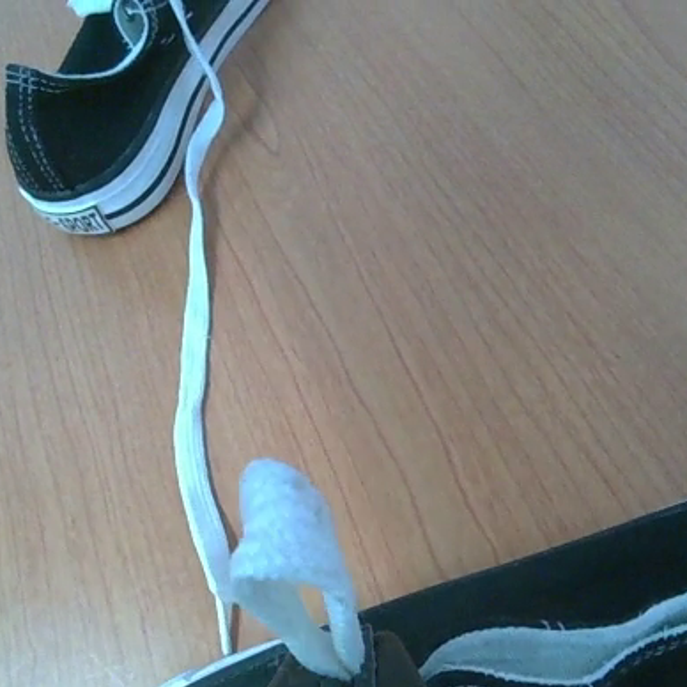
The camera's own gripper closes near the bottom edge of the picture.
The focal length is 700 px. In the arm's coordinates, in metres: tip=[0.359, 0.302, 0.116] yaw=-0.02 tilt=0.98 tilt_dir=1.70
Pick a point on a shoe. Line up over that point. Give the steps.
Shoe: at (100, 128)
Where the gripper would land: (346, 669)
Error right in the image ≈ -0.116 m
Error up in the image ≈ 0.219 m
Image right, in the arm's axes = (cos(yaw), sin(yaw)) = (cos(-0.02), sin(-0.02)) = (1.000, -0.020)
Image up, in the arm's axes = (-sin(yaw), cos(yaw)) = (0.020, 1.000)
Move = error right × image right + error up × image up = -0.116 × (1.000, -0.020) + 0.219 × (0.020, 1.000) = (-0.112, 0.221) m
Goal = tip + move = (0.359, 0.302) + (-0.112, 0.221) = (0.247, 0.523) m
Length of the move = √((-0.112)² + 0.221²) = 0.248 m
Already lined up (within 0.02 m)? 0.248 ≥ 0.02, so no
